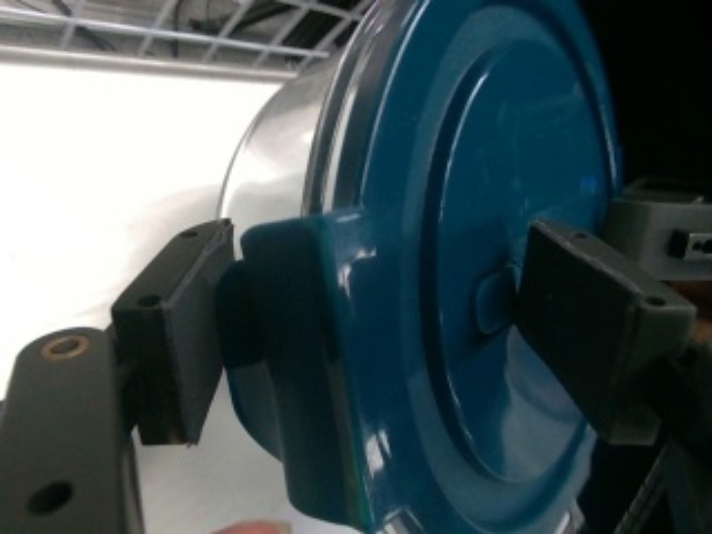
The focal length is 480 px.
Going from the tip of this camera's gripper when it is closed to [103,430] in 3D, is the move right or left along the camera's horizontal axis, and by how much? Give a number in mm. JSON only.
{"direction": "left", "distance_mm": 32}

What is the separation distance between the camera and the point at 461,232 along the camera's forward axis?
0.325 feet

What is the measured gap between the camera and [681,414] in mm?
70

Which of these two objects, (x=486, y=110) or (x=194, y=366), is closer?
(x=194, y=366)

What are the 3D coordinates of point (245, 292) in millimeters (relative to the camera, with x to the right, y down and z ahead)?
(-21, 5, 91)

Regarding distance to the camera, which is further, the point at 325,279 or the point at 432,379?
the point at 432,379

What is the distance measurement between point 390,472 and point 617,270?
5.3cm

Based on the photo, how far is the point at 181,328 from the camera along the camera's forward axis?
0.244 feet

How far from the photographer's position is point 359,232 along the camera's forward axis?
0.080 meters

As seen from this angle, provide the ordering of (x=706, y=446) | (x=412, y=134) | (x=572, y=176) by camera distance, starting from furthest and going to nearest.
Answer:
(x=572, y=176), (x=412, y=134), (x=706, y=446)

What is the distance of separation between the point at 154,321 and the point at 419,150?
5.5cm

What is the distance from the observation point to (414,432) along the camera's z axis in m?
0.093

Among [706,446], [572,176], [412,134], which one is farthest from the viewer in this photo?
[572,176]

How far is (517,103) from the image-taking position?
0.118 metres

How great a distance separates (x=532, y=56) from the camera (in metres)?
0.124

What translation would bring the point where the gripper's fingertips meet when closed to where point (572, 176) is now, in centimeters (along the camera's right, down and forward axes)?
(6.7, -2.5, 4.9)

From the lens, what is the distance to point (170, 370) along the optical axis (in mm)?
73

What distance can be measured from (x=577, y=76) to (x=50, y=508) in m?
0.172

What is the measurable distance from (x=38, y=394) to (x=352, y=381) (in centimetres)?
4.4

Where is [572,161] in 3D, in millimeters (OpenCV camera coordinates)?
(70, -34, 157)

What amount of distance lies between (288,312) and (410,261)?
0.081ft

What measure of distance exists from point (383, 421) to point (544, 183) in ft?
0.288

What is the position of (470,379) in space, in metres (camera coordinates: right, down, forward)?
(0.025, 0.024, 0.105)

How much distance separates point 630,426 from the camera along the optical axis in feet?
0.263

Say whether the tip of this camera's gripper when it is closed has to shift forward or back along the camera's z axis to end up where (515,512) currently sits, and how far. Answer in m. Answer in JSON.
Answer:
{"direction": "forward", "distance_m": 0.021}

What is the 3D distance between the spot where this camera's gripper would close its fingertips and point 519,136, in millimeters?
49

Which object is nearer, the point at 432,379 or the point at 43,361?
the point at 43,361
